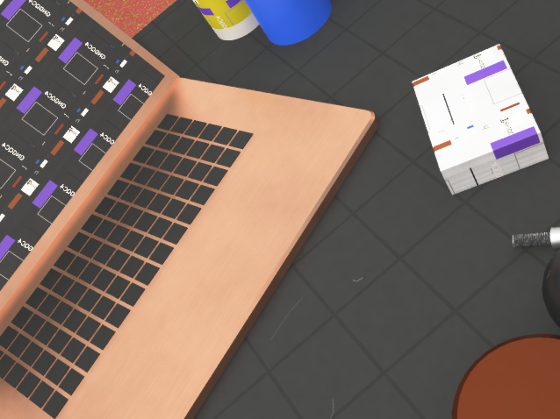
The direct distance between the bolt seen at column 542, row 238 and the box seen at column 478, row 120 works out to 92 mm.
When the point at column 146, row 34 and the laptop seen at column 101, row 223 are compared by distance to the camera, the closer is the laptop seen at column 101, row 223.
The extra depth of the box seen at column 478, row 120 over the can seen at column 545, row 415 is 132 mm.
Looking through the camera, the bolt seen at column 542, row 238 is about 429 mm away.
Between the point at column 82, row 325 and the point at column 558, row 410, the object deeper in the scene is the point at column 82, row 325.
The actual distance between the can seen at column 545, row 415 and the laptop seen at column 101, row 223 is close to 400 mm.
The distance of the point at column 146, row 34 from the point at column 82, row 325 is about 366 mm.
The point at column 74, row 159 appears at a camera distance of 656 mm.
